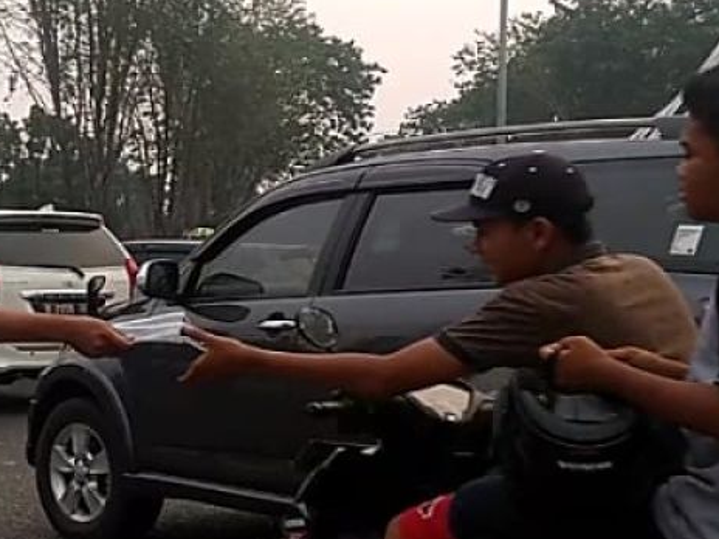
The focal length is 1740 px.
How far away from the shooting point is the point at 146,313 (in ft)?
26.9

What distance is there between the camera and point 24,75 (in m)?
39.5

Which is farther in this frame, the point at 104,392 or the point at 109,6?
the point at 109,6

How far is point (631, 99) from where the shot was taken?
5391 centimetres

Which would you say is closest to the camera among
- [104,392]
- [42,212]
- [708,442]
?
[708,442]

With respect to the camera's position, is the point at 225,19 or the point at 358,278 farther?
the point at 225,19

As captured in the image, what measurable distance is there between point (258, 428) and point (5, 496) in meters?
3.29

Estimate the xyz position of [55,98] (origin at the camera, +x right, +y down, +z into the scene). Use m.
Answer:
(-6.93, -3.91, 39.23)

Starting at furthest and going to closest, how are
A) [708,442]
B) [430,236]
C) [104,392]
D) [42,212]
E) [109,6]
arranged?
[109,6]
[42,212]
[104,392]
[430,236]
[708,442]

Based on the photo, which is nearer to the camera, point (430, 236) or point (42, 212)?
point (430, 236)

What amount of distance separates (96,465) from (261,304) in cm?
155

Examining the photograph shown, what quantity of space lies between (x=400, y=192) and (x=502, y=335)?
11.3ft

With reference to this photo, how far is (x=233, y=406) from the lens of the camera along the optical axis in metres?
7.35

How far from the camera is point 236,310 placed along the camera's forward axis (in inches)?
290

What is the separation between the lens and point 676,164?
591 centimetres

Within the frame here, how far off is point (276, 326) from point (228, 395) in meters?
2.82

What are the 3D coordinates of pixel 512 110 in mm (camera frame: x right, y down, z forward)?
(5145, -5392, 59770)

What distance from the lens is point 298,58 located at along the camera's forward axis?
44715mm

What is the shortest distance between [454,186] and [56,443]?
2.83 meters

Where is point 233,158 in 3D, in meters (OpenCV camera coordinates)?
(-3.15, -2.76, 43.27)

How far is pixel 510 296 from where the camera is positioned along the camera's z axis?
355 centimetres

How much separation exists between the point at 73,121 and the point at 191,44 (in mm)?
3235

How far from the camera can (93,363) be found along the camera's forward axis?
8.28 m
